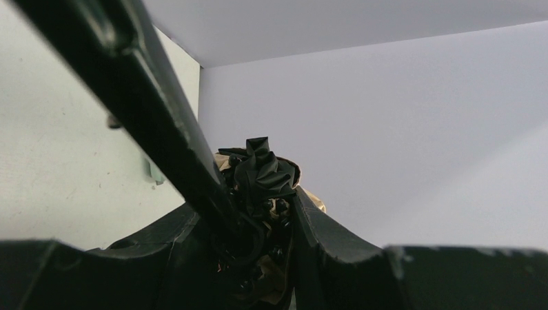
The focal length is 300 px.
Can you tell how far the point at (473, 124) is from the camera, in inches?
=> 28
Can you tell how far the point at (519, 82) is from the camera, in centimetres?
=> 70
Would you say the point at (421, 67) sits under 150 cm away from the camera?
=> yes
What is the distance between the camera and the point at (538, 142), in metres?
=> 0.67
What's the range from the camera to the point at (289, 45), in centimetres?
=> 81
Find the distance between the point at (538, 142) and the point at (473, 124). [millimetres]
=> 131
